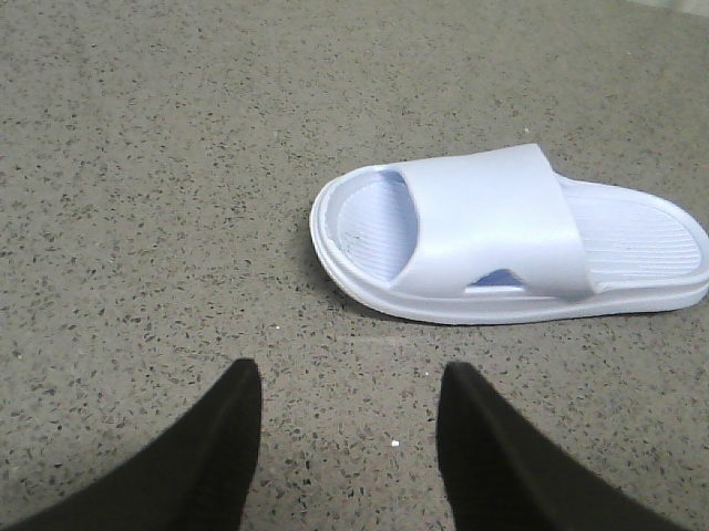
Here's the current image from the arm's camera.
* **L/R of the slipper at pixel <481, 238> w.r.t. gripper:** right
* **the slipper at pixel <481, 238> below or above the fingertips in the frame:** above
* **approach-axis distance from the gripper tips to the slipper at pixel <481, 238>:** 0.143 metres
